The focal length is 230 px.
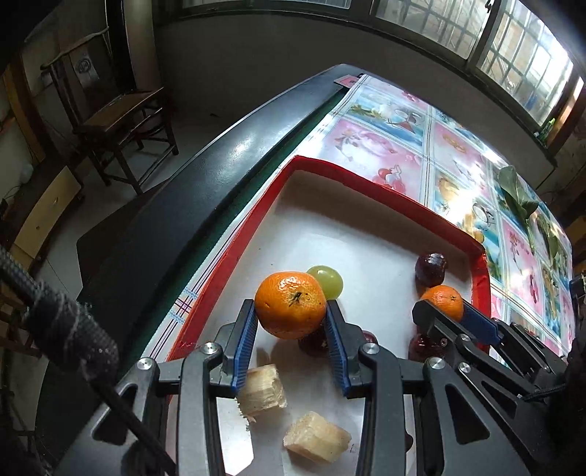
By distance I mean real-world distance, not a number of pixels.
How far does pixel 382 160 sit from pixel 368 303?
173 mm

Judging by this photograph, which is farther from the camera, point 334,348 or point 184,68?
point 184,68

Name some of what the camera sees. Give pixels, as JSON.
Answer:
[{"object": "green grape", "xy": [326, 280]}]

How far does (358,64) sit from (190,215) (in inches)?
45.88

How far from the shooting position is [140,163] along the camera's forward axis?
1.17 meters

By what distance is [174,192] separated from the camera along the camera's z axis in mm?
174

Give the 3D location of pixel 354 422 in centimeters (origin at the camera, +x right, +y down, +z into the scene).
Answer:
(4.2, 11.5, 11.1)

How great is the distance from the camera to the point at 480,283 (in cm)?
15.0

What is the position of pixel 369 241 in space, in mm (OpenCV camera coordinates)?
(64, -5, 176)

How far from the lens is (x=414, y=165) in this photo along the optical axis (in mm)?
243

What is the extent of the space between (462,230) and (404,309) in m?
0.09

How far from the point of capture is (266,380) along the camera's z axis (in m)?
0.10

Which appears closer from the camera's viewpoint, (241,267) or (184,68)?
(241,267)

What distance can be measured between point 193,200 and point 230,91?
4.723ft

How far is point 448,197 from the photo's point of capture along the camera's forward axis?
0.741 ft

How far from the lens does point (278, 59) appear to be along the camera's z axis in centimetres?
91.5

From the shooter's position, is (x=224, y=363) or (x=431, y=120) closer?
(x=224, y=363)

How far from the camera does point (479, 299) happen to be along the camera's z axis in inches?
5.72
